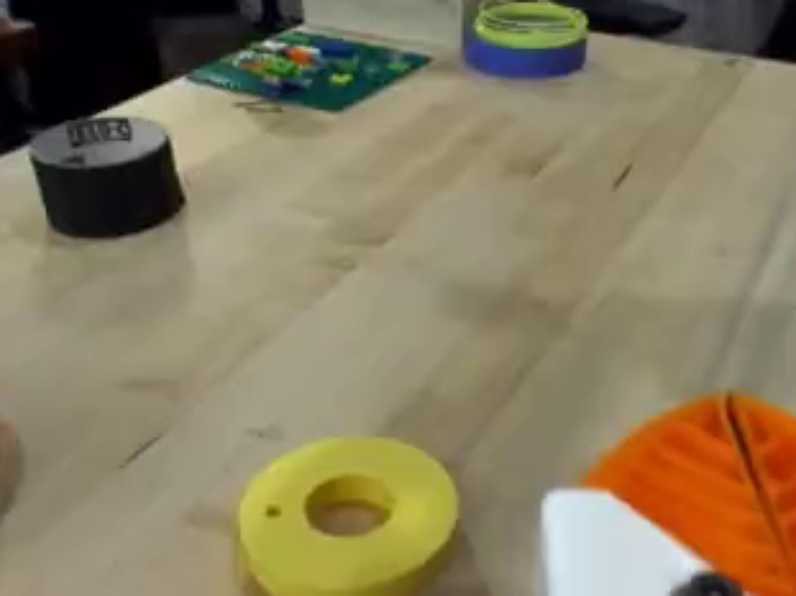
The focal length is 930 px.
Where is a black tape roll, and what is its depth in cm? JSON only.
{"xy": [106, 164], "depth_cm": 57.2}
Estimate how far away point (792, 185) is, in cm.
68.4
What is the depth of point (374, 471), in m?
0.397
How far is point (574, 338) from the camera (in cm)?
51.2
